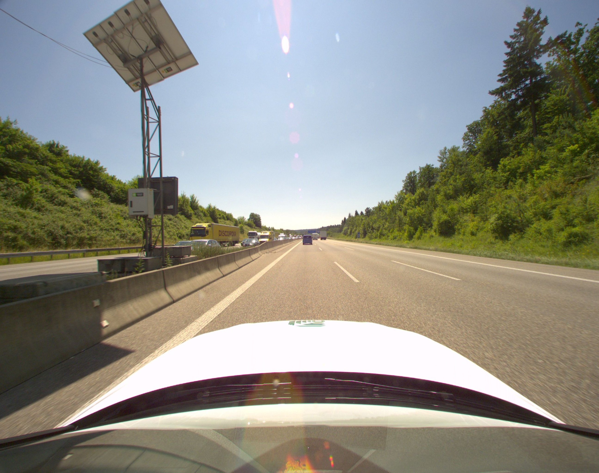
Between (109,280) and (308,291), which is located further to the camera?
(308,291)

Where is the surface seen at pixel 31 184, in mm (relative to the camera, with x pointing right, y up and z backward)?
(-29344, 5409, -24179)

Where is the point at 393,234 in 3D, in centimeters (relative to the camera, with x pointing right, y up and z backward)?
(1693, 23, -4231)

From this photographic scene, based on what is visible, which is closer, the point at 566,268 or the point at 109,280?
the point at 109,280

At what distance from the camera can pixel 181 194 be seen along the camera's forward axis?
228 ft

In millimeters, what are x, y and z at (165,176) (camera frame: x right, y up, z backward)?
(-4048, 1701, -6556)

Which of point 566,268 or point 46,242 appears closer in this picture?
point 566,268

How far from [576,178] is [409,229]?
17839mm

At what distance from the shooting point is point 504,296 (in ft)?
17.7

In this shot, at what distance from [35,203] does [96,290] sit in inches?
1302

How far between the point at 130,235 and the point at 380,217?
166 ft

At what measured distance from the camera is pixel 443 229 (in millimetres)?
29003

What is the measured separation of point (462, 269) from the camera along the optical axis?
9.41m

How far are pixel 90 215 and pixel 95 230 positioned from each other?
15.1ft

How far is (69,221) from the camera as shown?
82.5ft

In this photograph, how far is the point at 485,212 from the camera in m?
24.3

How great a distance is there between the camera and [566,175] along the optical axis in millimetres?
20610

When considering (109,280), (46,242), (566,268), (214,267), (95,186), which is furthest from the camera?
(95,186)

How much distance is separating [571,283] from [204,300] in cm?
1045

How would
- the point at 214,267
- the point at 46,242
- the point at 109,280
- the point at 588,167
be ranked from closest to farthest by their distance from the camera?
the point at 109,280 < the point at 214,267 < the point at 588,167 < the point at 46,242

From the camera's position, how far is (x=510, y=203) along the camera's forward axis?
74.0ft

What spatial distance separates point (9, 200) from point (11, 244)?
8513mm

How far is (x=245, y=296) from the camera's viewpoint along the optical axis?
5.79 metres
